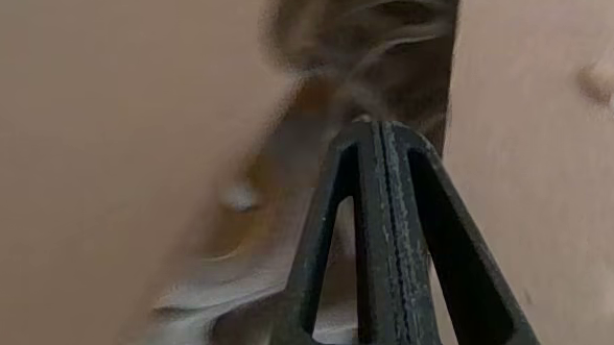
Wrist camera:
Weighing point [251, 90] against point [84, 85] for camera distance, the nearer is point [251, 90].
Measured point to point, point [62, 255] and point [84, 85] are 4.4 cm apart.
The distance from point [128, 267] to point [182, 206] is 2.0 cm.
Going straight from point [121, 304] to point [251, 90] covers 5.7 cm.
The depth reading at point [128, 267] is 15.8 cm.
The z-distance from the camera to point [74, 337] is 16.2 cm.
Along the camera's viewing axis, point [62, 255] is 17.1 cm out.
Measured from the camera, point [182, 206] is 15.3 cm away.
